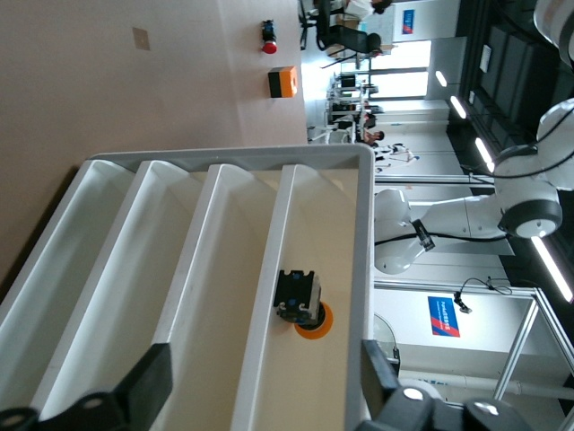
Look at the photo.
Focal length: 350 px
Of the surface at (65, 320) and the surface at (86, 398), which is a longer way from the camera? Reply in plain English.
Of the surface at (65, 320) and the surface at (86, 398), the one sitting further away is the surface at (65, 320).
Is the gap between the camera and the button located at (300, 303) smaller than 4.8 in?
No
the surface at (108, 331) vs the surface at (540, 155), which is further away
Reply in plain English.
Between the surface at (108, 331) and the surface at (540, 155), the more distant from the lens is the surface at (540, 155).
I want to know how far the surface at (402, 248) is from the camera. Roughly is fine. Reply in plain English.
Relative to the camera, the surface at (402, 248) sits at a depth of 35 in.
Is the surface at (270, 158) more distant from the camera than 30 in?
No
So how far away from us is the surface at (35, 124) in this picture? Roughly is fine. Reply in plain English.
From the lens, the surface at (35, 124) is about 12 in away.
